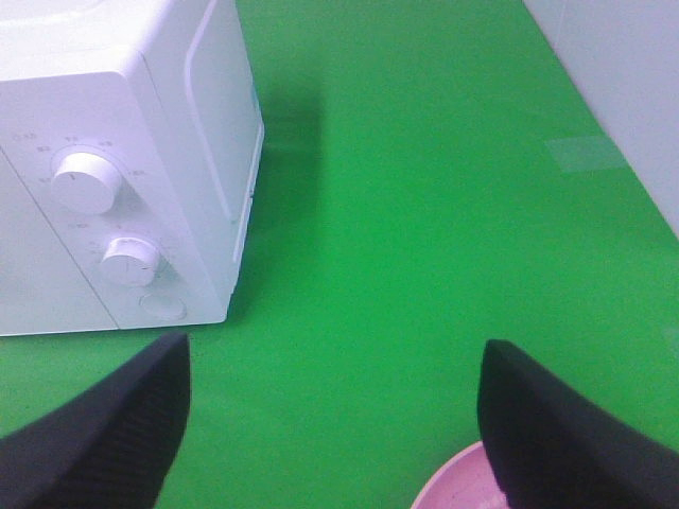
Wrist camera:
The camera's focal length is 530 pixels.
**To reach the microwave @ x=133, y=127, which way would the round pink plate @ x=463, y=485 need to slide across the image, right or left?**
left

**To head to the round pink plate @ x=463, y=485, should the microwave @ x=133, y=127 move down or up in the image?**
down

